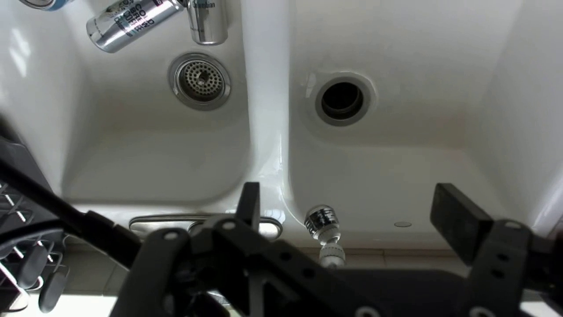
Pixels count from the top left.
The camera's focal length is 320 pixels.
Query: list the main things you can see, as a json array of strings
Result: ["double sink", "drains", "silver cans", "black gripper", "dark rack", "metal fixture"]
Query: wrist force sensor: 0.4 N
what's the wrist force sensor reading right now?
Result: it reads 0.4 N
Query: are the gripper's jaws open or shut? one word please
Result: open
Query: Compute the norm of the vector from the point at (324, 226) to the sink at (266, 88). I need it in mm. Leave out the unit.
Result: 179
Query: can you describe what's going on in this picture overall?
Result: the camera is looking down into a white double-basin sink, with a black gripper in the foreground. some silvery cans are in the left basin, while the right basin looks mostly empty. there's a dark rack off to the left and a shiny metal fixture along the sink's edge.
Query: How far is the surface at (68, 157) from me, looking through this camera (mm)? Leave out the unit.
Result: 534
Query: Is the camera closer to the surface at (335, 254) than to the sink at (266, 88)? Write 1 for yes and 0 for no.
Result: 1
